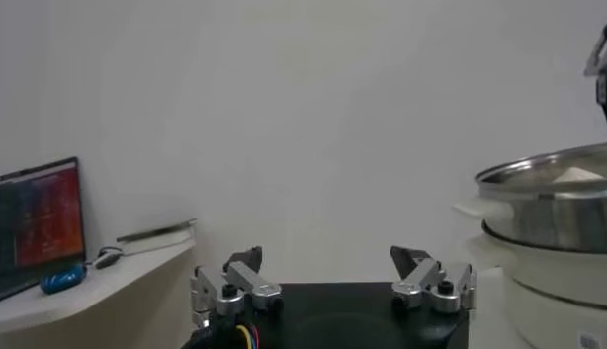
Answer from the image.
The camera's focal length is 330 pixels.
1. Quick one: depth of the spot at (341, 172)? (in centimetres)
67.6 centimetres
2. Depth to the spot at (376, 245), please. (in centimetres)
67.4 centimetres
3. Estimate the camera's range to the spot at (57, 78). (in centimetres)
74.0 centimetres
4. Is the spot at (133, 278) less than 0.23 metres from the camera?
nope
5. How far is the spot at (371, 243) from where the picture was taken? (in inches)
26.6 inches
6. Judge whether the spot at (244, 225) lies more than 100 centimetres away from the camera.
nope
